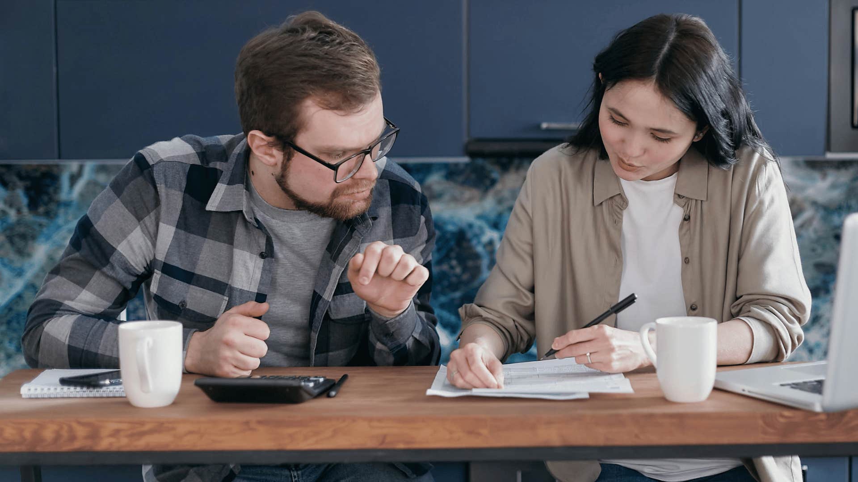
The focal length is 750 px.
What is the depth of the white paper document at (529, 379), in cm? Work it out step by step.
Edges: (433, 379), (628, 379)
Physical size: about 29.3 cm
Size in the image = 628 - 433 = 195 px
Depth = focal length * physical size / size in the image = 750 * 29.3 / 195 = 112.7 cm
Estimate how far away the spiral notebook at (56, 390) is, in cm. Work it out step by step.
Edges: (21, 387), (123, 387)
Physical size: about 15.2 cm
Size in the image = 123 - 21 = 102 px
Depth = focal length * physical size / size in the image = 750 * 15.2 / 102 = 111.8 cm
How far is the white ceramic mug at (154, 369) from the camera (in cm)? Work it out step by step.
Edges: (150, 320), (150, 408)
Physical size: about 12.0 cm
Size in the image = 408 - 320 = 88 px
Depth = focal length * physical size / size in the image = 750 * 12.0 / 88 = 102.3 cm
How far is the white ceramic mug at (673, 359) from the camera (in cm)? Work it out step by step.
Edges: (678, 316), (678, 403)
Physical size: about 11.7 cm
Size in the image = 403 - 316 = 87 px
Depth = focal length * physical size / size in the image = 750 * 11.7 / 87 = 100.9 cm
